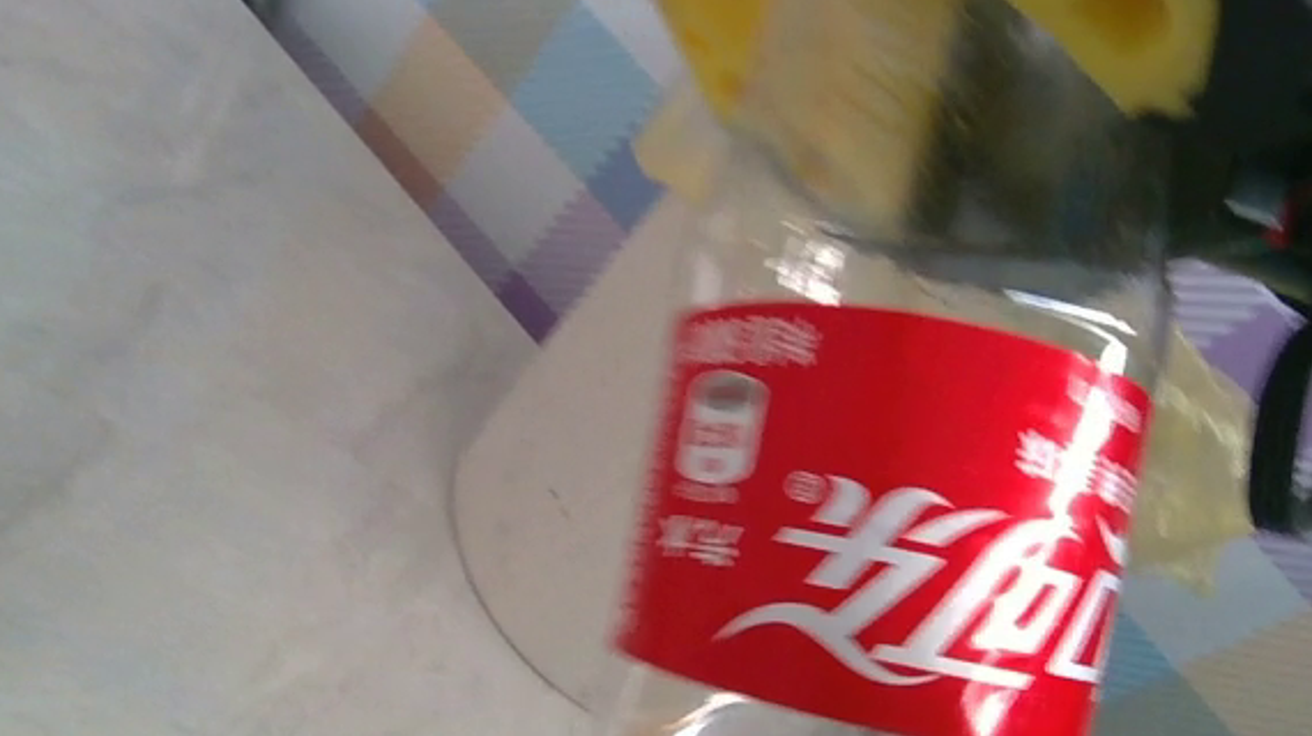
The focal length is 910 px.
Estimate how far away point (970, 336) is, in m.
0.10
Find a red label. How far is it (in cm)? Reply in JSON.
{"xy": [891, 495], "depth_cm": 9.8}
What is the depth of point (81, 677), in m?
0.32
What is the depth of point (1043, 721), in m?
0.10
